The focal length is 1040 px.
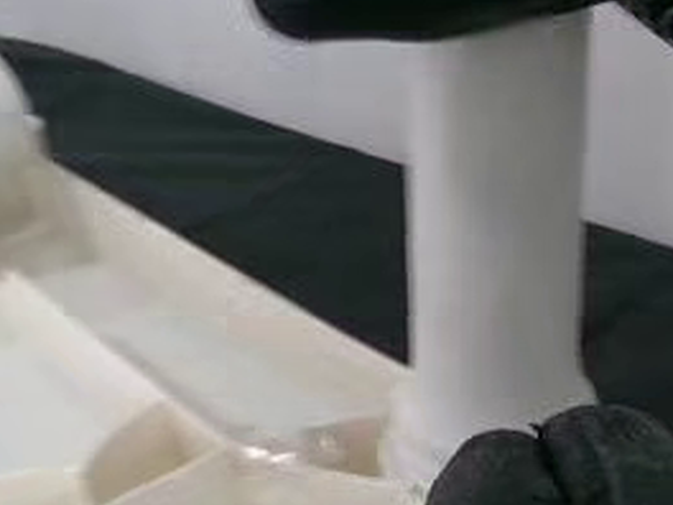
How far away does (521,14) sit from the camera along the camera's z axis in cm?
15.3

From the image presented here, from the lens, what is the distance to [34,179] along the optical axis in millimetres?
437

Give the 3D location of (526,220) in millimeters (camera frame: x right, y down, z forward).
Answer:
(36, -6, 197)

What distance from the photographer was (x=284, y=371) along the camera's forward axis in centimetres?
31.8

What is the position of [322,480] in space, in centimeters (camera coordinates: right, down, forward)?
(-0.3, 5.5, 24.8)

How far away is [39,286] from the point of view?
0.407 m

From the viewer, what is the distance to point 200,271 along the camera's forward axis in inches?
14.19

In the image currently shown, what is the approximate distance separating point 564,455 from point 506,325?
0.422 ft

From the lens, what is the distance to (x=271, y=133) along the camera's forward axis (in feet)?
1.808

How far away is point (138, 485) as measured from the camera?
0.883 feet

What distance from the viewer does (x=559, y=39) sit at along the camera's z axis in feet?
0.578

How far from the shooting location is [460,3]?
0.148 m

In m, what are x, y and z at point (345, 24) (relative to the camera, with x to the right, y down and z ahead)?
(0.002, -0.032, 0.150)
